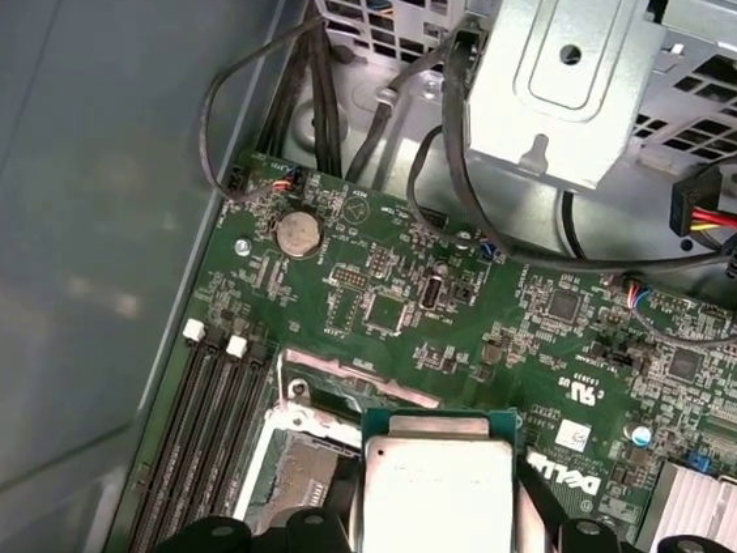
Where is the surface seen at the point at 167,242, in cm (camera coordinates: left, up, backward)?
(8.2, 1.4, -21.3)

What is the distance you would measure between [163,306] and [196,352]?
0.086 ft

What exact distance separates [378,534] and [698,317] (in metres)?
0.17

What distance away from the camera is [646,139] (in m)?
0.23

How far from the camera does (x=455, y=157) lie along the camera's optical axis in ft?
0.55

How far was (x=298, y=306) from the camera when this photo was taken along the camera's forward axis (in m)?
0.24

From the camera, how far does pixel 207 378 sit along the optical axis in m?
0.24

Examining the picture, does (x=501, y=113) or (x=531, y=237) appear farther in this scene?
(x=531, y=237)

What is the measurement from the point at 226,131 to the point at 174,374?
0.12 metres

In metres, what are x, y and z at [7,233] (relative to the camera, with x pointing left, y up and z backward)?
(0.088, 0.011, -0.128)

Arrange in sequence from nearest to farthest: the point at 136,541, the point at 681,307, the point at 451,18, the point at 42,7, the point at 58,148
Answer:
the point at 42,7 < the point at 58,148 < the point at 451,18 < the point at 681,307 < the point at 136,541

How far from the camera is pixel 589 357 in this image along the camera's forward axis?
0.755ft

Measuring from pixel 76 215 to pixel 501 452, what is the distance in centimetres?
13.9

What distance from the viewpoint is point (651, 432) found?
0.23m

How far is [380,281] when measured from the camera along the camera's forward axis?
0.780ft

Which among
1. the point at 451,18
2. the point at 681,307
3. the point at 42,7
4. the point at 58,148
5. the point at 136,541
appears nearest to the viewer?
the point at 42,7

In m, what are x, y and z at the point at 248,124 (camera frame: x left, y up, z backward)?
(0.056, 0.072, -0.245)

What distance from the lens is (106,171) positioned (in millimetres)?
158

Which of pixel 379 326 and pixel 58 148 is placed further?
pixel 379 326

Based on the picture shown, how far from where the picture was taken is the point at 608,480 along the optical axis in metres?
0.23

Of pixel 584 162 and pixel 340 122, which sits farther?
pixel 340 122

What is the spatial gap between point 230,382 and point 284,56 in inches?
6.23

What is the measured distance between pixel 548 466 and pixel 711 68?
171mm
